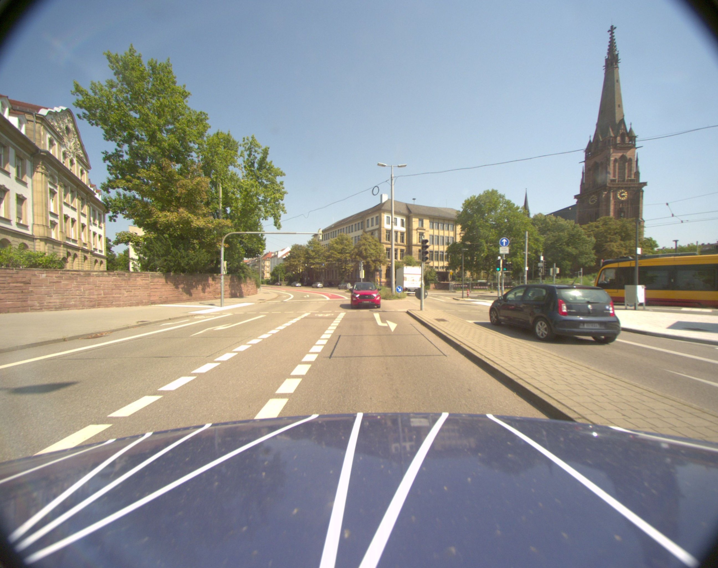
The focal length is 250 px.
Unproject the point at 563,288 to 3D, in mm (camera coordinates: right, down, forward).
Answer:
(32193, 308, 39971)

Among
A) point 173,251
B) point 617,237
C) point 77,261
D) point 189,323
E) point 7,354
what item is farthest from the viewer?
point 617,237

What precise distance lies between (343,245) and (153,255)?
50446 mm

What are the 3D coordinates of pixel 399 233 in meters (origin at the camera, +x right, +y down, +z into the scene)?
(10.13, -13.95, 65.87)

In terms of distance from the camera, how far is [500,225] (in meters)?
51.6

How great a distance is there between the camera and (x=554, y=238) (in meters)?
48.9

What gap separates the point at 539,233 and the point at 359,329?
5814 cm

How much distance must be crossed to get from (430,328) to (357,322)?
3559 mm

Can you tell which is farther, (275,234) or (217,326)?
(275,234)

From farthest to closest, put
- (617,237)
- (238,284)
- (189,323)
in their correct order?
(617,237) → (238,284) → (189,323)

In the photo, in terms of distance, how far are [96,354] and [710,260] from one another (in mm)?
28676

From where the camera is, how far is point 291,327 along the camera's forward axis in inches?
383

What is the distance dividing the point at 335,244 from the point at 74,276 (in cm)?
5418

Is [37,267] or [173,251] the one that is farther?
[173,251]

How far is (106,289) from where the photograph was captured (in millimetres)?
15297

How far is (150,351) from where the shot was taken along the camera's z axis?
6612mm

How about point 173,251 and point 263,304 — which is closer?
point 173,251

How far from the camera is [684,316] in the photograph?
456 inches

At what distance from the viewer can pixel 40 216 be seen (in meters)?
27.0

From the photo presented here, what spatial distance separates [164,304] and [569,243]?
6659cm

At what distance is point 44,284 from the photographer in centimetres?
1318

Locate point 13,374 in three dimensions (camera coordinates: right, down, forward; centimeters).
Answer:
(-690, 175, 502)

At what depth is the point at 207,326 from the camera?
34.9 feet
